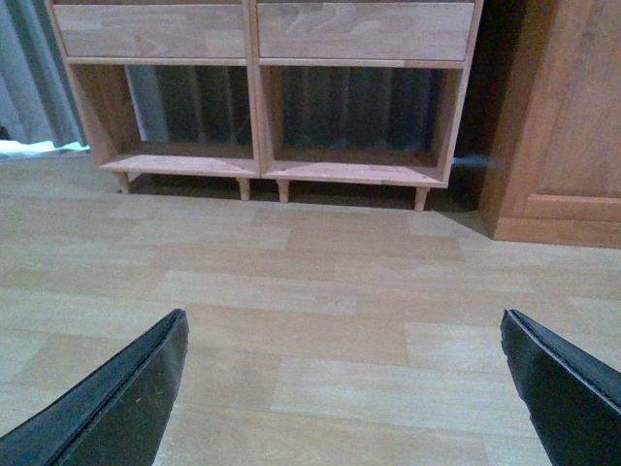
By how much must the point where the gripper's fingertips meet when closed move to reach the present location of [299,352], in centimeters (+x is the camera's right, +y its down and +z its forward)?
(-3.0, 20.4, 65.7)

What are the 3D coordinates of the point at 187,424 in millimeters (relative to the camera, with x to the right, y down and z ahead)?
(-202, 308, 630)

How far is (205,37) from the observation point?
3.512 feet

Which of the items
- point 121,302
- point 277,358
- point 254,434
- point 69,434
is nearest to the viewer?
point 69,434

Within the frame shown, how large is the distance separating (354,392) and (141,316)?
48.4 cm

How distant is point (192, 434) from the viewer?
61.7 centimetres

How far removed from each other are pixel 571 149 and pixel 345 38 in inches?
25.34

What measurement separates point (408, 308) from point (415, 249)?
229mm

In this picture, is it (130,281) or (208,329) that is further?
(130,281)

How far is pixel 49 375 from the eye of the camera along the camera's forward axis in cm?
70.2

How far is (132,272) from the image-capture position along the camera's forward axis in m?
0.96

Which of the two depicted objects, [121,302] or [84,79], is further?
[84,79]

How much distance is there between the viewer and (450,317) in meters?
0.84

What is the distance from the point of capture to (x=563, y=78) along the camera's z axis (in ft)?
2.91

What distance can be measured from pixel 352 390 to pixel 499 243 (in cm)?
63.9

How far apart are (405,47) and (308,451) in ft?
3.16

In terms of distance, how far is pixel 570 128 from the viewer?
3.089 feet

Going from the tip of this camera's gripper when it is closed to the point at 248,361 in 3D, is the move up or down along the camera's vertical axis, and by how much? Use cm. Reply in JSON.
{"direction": "down", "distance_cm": 21.5}

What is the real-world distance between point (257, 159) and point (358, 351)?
746 millimetres

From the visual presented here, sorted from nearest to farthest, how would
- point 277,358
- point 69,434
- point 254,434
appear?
point 69,434
point 254,434
point 277,358

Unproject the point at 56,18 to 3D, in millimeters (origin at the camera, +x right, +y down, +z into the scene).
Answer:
(-731, -629, 1102)

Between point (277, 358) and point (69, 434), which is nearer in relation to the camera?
point (69, 434)

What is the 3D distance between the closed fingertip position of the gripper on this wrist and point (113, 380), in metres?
0.05

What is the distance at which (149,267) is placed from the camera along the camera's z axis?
0.98m

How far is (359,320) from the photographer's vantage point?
0.83m

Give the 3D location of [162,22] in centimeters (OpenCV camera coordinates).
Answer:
(-41.2, -59.6, 106.4)

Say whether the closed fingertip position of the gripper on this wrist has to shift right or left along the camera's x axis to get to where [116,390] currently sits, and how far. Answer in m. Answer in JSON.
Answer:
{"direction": "left", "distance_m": 0.043}
